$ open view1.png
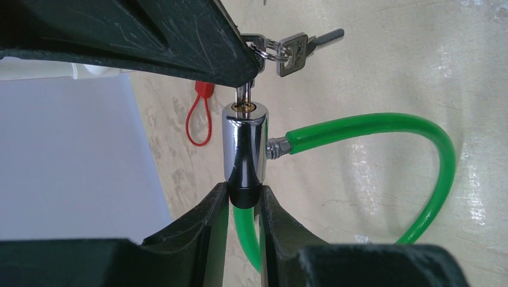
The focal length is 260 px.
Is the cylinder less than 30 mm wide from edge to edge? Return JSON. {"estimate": true}
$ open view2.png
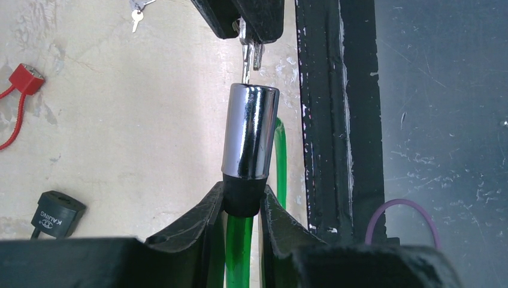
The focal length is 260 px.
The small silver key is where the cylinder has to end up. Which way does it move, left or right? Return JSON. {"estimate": "left"}
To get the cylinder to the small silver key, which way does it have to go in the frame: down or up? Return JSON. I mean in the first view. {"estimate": "up"}
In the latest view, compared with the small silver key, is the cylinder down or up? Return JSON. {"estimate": "down"}
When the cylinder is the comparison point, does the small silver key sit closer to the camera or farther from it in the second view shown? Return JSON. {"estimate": "farther"}
